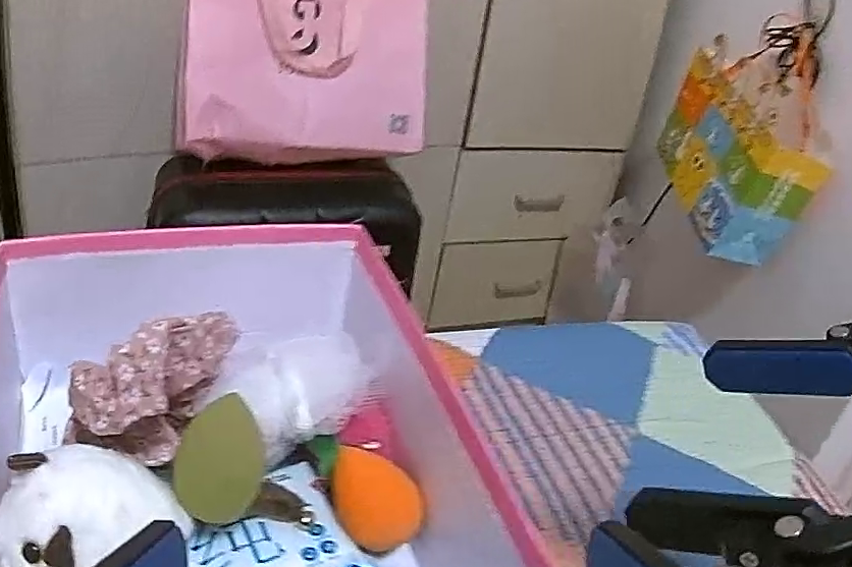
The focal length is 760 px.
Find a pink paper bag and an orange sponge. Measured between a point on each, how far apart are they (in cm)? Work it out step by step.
Pink paper bag: pixel (305, 55), depth ≈ 91.8 cm
Orange sponge: pixel (378, 506), depth ≈ 35.2 cm
Gap across the image ≈ 46.4 cm
Depth gap = 91.8 − 35.2 = 56.6 cm
Straight-line distance = √(gap across the image² + depth gap²) = √(46.4² + 56.6²) = 73.2 cm
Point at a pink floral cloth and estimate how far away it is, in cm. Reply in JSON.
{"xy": [128, 404], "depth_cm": 30.6}
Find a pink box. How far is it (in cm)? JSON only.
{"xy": [61, 298], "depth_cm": 39.5}
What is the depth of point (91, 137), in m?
1.00
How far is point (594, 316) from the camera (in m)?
1.37
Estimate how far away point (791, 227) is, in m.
0.95
